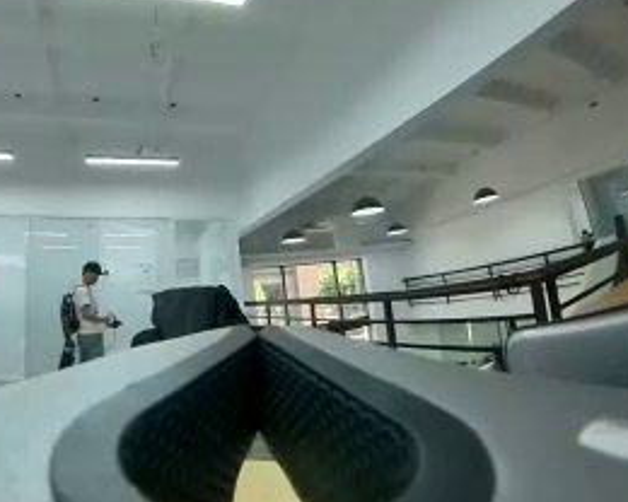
Depth reading at the surface at (187,121)? In m, please.
Answer:
The surface at (187,121) sits about 4.43 m away.
How far from the surface at (298,8) is the surface at (544,172)? In m, please.
Answer:
My estimate is 4.81 m.
Report the depth value at the surface at (544,172). In m, please.
Answer:
Roughly 5.53 m.
Need the closer of the surface at (315,25) and the surface at (433,201) to the camera.
Answer:
That would be the surface at (315,25).
The surface at (119,42) or the surface at (527,223): which one is nearer the camera?
Answer:
The surface at (119,42) is closer to the camera.
So how far away from us is the surface at (298,8) in this picture? In m, please.
Answer:
Maybe 2.84 m.
